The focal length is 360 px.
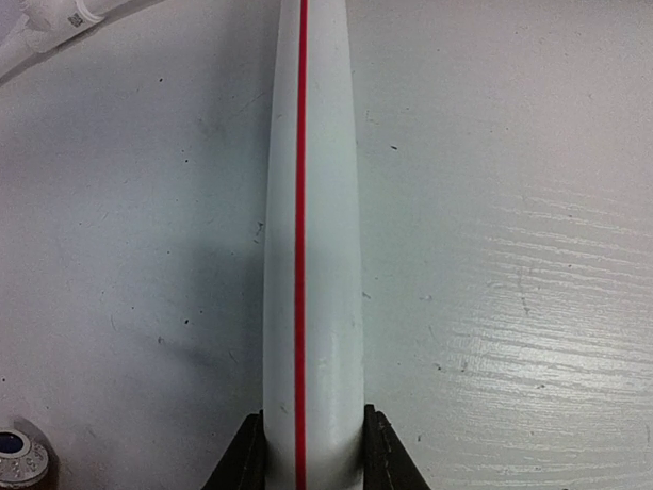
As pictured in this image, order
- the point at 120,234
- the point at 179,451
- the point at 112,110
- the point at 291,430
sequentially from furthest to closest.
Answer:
the point at 112,110, the point at 120,234, the point at 179,451, the point at 291,430

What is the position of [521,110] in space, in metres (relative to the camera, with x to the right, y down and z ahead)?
(0.069, -0.047, 0.109)

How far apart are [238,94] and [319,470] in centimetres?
13.3

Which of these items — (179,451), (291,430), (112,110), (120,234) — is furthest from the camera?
(112,110)

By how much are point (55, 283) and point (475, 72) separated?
0.195 m

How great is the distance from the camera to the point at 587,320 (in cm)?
8.9

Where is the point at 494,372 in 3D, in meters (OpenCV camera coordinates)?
(0.048, 0.036, 0.091)

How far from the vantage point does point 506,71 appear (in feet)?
0.376

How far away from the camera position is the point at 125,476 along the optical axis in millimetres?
102

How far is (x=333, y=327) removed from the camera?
8.7 centimetres

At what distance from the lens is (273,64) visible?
0.135 meters

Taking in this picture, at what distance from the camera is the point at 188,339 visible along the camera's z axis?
11.2cm

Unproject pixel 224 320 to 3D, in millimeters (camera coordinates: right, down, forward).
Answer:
(-33, 24, 111)

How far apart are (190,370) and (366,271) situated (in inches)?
2.59

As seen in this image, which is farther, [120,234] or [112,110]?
[112,110]

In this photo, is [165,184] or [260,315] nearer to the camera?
[260,315]

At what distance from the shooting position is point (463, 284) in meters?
0.099

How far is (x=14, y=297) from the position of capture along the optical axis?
0.136 m

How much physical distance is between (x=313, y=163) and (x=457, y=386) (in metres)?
0.075

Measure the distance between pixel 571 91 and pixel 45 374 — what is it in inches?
9.73

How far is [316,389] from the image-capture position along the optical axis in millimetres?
81

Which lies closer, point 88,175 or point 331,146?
point 331,146

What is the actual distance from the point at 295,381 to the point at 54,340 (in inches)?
4.67
